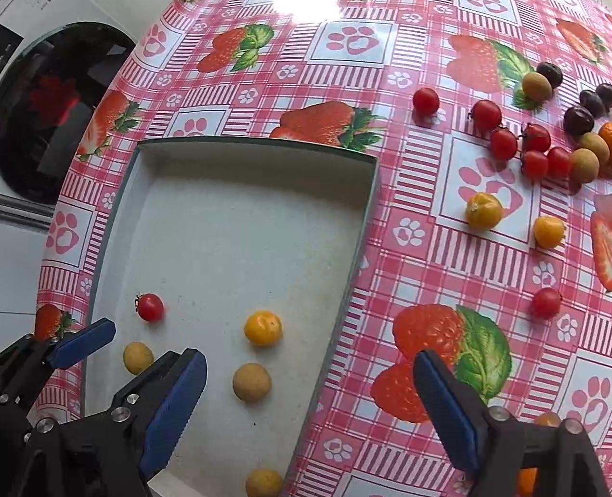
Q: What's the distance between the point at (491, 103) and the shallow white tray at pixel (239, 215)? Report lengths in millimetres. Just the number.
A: 198
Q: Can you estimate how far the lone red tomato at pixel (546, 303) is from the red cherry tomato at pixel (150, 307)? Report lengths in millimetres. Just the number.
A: 269
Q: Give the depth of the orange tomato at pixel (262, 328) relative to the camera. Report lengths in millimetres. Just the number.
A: 169
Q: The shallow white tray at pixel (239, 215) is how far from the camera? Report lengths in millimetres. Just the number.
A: 211
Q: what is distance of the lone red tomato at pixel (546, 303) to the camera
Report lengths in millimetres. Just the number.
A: 130
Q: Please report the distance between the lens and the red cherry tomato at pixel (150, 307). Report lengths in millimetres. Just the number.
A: 200
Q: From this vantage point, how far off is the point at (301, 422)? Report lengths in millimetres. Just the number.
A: 170
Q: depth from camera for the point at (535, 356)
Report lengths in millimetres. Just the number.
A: 138
